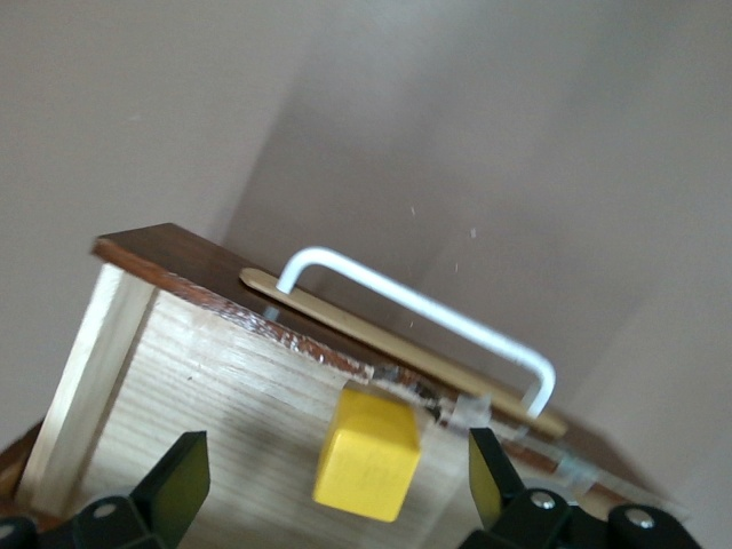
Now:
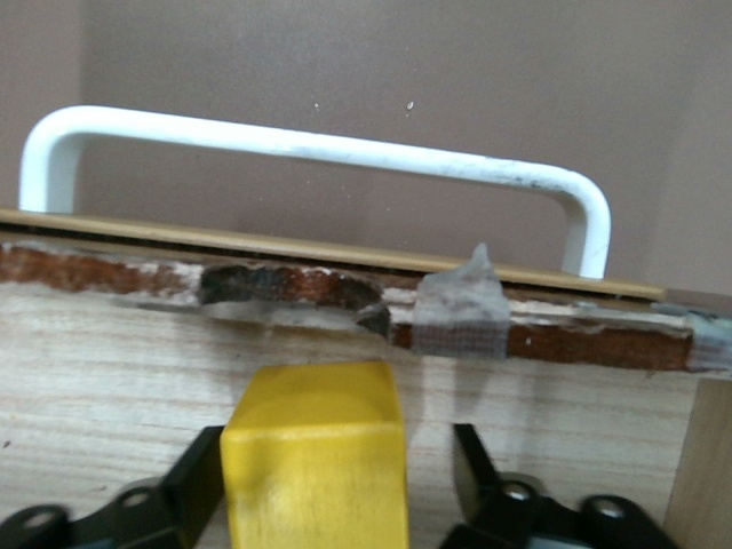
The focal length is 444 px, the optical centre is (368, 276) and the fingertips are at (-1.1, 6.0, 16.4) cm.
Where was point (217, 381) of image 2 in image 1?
[318, 387]
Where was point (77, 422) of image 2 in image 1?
[232, 381]
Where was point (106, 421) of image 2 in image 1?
[248, 386]
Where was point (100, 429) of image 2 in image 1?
[242, 388]
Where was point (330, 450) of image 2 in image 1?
[383, 452]
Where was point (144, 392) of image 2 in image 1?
[275, 378]
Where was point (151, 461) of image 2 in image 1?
[263, 415]
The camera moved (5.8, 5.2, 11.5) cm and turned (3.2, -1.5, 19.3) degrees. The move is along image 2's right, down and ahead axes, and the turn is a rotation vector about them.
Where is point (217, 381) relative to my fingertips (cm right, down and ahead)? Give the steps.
Match in image 1: (318, 387)
Lens distortion: small
Corrected for the turn = (318, 387) rotated by (-3.2, 1.5, -19.3) degrees = (373, 422)
Parallax in x = 373 - 217 = 156 px
Pixels from centre = 373 - 368 = 5 px
Depth = (focal length * move right - pixels from centre * move ahead) / parallax = (444 * 5.8 - 5 * 11.5) / 156 = (2575.2 - 57.5) / 156 = 2517.7 / 156 = 16.1 cm
Right of the camera = (x - centre x) * depth / focal length = (217 - 368) * 16.1 / 444 = -5.5 cm
Down from the camera = (y - centre y) * depth / focal length = (381 - 276) * 16.1 / 444 = 3.8 cm
From the fingertips = (right, down, depth) - fingertips = (-5.5, 3.8, 16.1) - (-1.1, 6.0, 16.4) = (-4.4, -2.2, -0.3) cm
Between the fingers? no
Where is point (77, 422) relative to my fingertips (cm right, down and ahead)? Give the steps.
Match in image 1: (232, 381)
Lens distortion: small
Corrected for the turn = (232, 381) rotated by (-3.2, 1.5, -19.3) degrees = (289, 444)
Parallax in x = 289 - 77 = 212 px
Pixels from centre = 289 - 368 = -79 px
Depth = (focal length * move right - pixels from centre * move ahead) / parallax = (444 * 5.8 - (-79) * 11.5) / 212 = (2575.2 - (-908.5)) / 212 = 3483.7 / 212 = 16.4 cm
Right of the camera ~ -10.9 cm
Down from the camera ~ 5.5 cm
From the fingertips = (right, down, depth) - fingertips = (-10.9, 5.5, 16.4) - (-1.1, 6.0, 16.4) = (-9.8, -0.5, 0.0) cm
Between the fingers? no
